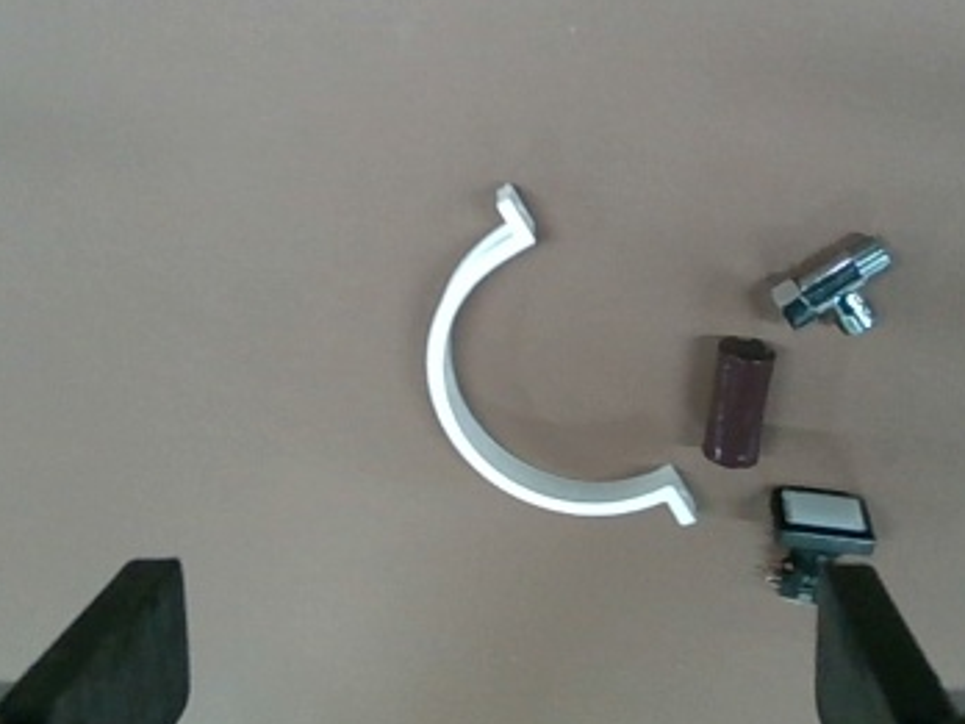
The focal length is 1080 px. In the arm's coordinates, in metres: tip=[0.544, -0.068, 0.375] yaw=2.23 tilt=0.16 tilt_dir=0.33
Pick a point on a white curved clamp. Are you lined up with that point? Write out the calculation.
White curved clamp: pixel (453, 406)
Where the gripper would land: (586, 161)
Gap right in the image ≈ -0.070 m
Gap up in the image ≈ -0.127 m
Image right, in the arm's axes = (cos(yaw), sin(yaw)) = (cos(2.23), sin(2.23)) = (-0.612, 0.790)
Image up, in the arm's axes = (-sin(yaw), cos(yaw)) = (-0.790, -0.612)
Move = gap right · image right + gap up · image up = -0.070 · (-0.612, 0.790) + (-0.127) · (-0.790, -0.612) = (0.143, 0.022) m
New position = tip + move = (0.544, -0.068) + (0.143, 0.022) = (0.687, -0.046) m
Length of the move = √(0.143² + 0.022²) = 0.145 m
Lined up (within 0.02 m)? 0.145 ≥ 0.02, so no
